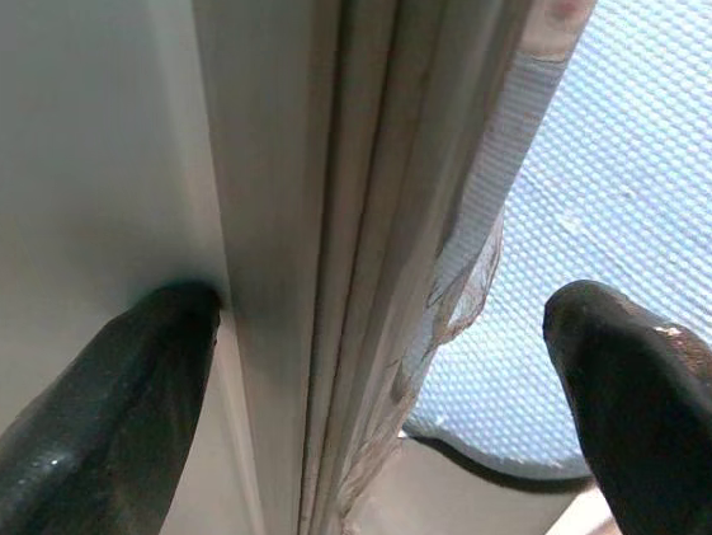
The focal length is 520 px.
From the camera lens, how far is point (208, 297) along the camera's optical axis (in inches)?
3.27

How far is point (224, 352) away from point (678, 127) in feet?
1.091

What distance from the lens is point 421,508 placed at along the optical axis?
1.296ft

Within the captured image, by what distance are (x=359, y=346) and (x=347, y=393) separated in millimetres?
14

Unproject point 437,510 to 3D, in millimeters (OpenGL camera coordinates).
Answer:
(63, -188, -395)

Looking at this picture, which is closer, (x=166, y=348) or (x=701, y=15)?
(x=166, y=348)

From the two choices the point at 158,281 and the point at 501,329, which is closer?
the point at 158,281

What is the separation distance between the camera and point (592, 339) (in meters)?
0.082

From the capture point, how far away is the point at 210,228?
0.253 ft

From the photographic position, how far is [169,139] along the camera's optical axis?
6.9cm

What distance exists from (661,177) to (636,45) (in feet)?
0.282

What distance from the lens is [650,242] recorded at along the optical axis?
1.088 feet

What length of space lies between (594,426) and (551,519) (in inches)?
14.86

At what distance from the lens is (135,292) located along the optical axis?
90 millimetres

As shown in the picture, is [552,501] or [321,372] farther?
[552,501]

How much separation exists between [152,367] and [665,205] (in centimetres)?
34.6

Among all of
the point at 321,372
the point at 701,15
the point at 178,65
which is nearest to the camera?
the point at 178,65

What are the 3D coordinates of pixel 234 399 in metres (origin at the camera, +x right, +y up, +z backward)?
(-0.028, -0.030, -0.115)

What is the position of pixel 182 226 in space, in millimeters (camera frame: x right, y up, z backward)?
(-28, 6, -80)

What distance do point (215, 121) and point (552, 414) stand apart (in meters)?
0.350

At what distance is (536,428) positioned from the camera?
0.357 metres

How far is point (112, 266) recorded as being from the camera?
0.282 ft

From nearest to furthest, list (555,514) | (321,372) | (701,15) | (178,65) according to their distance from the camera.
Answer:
1. (178,65)
2. (321,372)
3. (701,15)
4. (555,514)
